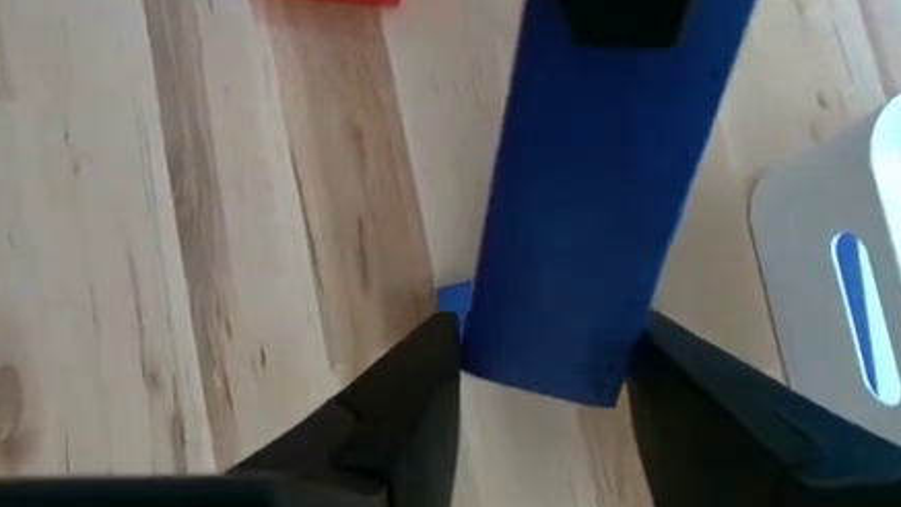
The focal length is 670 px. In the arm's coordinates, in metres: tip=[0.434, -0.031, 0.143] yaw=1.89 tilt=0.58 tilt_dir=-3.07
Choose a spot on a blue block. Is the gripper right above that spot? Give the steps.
Blue block: pixel (607, 159)
Going straight down, the gripper lands at: (548, 335)
Gap right in the image ≈ 0.001 m
Gap up in the image ≈ 0.021 m
Image right, in the arm's axes = (cos(yaw), sin(yaw)) = (cos(1.89), sin(1.89)) = (-0.314, 0.949)
Image up, in the arm's axes = (-sin(yaw), cos(yaw)) = (-0.949, -0.314)
Move = gap right × image right + gap up × image up = 0.001 × (-0.314, 0.949) + 0.021 × (-0.949, -0.314) = (-0.020, -0.006) m
Target = tip + move = (0.434, -0.031) + (-0.020, -0.006) = (0.414, -0.037) m
Distance to move = √((-0.020)² + (-0.006)²) = 0.021 m
Lined up (within 0.02 m)? 0.021 ≥ 0.02, so no
